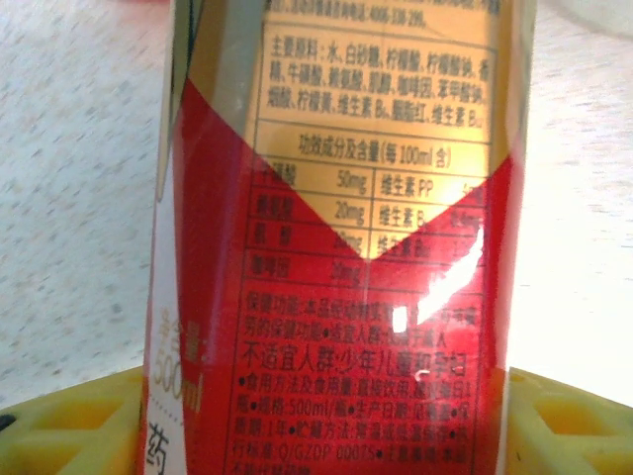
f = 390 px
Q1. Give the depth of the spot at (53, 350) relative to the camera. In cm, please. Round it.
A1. Estimated at 20 centimeters.

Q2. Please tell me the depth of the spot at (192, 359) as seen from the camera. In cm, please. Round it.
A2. The depth is 5 centimeters.

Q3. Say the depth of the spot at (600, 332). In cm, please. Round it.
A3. Around 24 centimeters.

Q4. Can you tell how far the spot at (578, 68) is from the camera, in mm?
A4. The depth is 303 millimeters.

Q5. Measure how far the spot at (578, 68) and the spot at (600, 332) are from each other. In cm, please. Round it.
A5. The distance is about 21 centimeters.

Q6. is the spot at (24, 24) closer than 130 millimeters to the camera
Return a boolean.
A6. false

